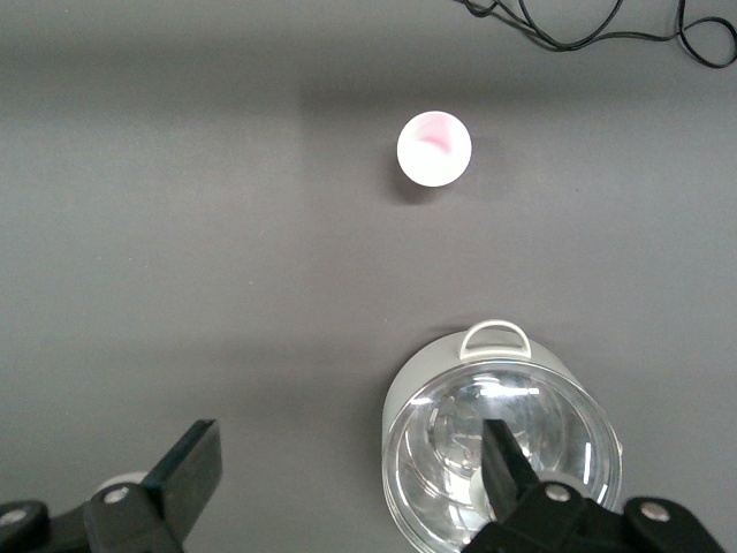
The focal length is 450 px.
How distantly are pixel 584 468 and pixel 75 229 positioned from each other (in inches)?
27.17

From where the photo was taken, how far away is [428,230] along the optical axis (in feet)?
1.811

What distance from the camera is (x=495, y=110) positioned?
0.531 metres

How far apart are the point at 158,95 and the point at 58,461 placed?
51.8 centimetres

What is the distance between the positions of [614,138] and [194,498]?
0.572 metres

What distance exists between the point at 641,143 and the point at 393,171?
29.8 centimetres

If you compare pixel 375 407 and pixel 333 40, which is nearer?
pixel 333 40

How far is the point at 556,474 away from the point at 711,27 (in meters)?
0.546

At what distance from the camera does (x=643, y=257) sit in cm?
54.1

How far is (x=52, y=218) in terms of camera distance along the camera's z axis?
0.577m

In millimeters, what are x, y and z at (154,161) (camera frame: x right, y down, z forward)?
(-275, -147, 561)

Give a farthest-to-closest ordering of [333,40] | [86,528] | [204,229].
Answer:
[204,229], [333,40], [86,528]

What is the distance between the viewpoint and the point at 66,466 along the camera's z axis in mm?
617

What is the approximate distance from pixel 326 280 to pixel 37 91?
437 mm

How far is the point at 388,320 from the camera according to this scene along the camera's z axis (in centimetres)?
56.8

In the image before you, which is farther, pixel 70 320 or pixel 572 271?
pixel 70 320

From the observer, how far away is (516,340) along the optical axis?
0.462m

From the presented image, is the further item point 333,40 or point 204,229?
point 204,229

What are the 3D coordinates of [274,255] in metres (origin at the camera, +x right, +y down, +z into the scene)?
(-0.123, -0.029, 0.566)

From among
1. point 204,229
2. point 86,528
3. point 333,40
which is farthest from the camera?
point 204,229

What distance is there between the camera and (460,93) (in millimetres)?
532

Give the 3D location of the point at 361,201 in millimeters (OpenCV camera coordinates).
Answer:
(-13, -95, 552)

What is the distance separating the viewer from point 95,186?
0.569 metres
